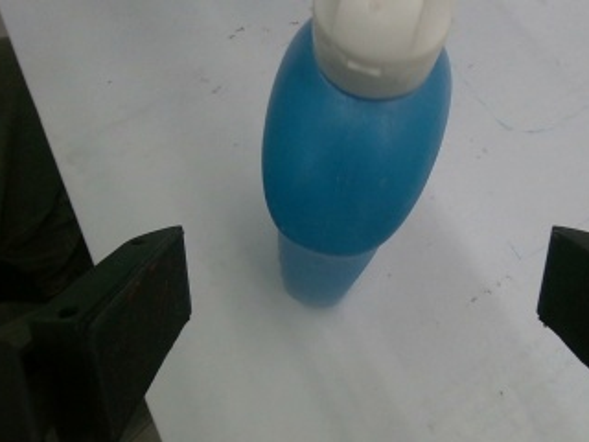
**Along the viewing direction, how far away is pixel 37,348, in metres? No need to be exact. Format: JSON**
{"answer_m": 0.06}

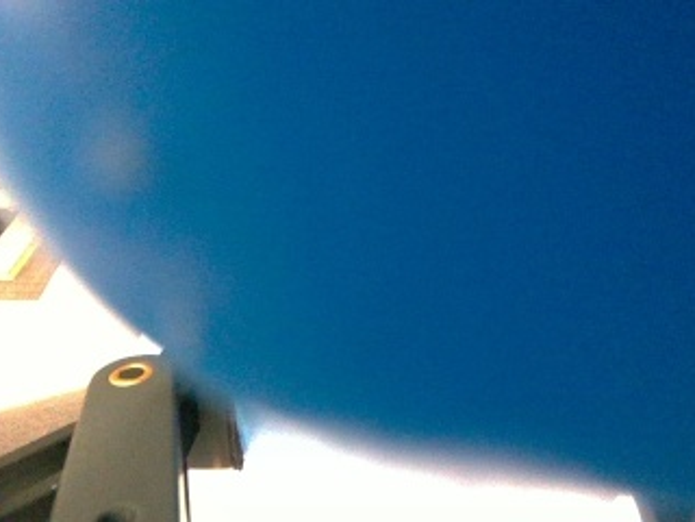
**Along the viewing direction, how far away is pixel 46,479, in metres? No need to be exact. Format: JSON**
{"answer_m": 0.07}

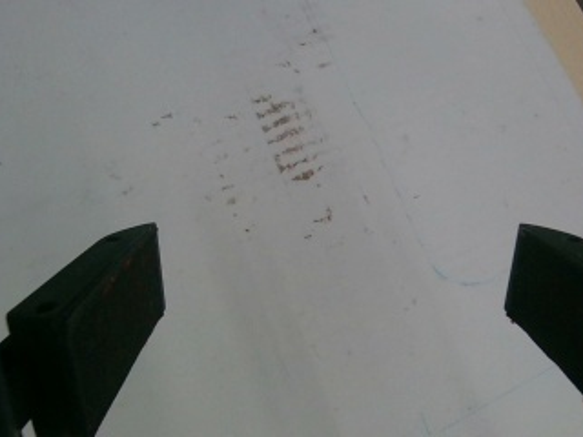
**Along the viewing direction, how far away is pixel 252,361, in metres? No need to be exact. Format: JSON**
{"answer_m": 0.25}

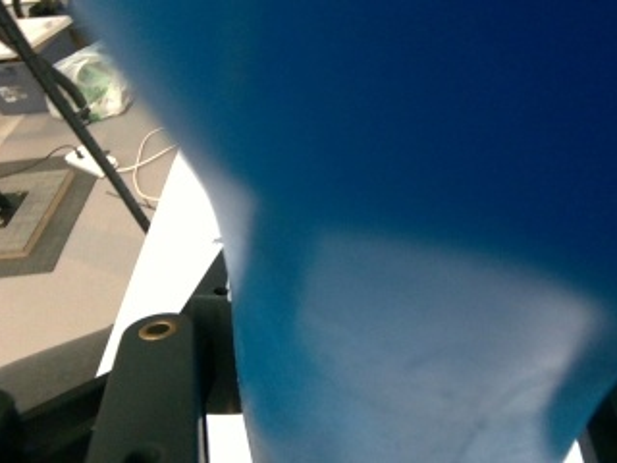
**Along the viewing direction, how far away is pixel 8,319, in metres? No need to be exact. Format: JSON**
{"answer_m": 1.24}

